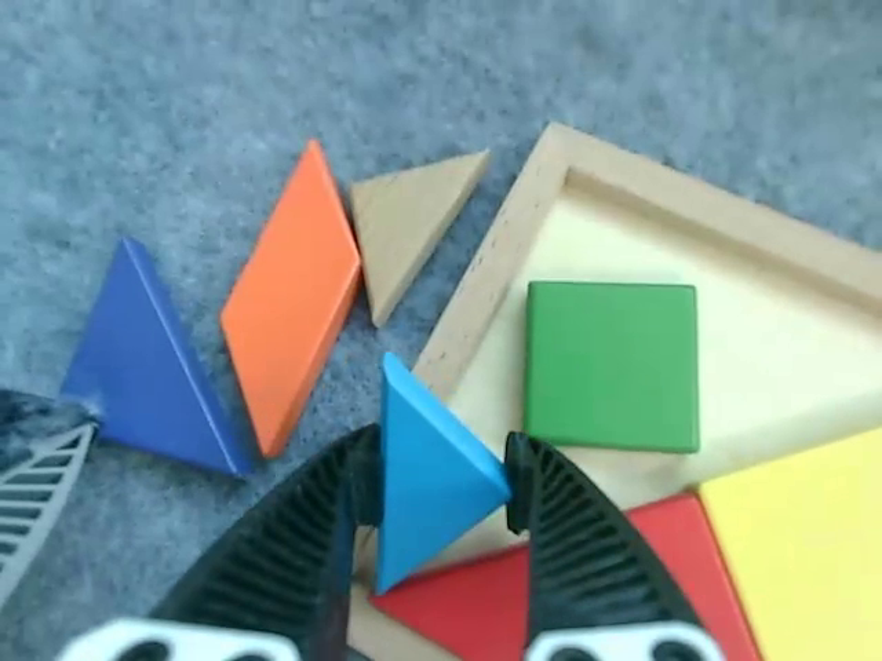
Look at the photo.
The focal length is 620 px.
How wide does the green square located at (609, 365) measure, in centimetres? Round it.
Looks like 3 cm.
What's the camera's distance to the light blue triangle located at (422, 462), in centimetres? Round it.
Approximately 11 cm.
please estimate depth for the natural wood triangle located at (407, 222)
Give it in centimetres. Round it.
14 cm from the camera.
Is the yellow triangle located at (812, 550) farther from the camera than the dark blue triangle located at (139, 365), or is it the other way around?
The dark blue triangle, it's more distant.
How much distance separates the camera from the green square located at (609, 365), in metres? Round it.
Approximately 0.13 m.
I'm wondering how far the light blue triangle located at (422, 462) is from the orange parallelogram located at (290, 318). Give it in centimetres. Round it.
Just about 5 cm.
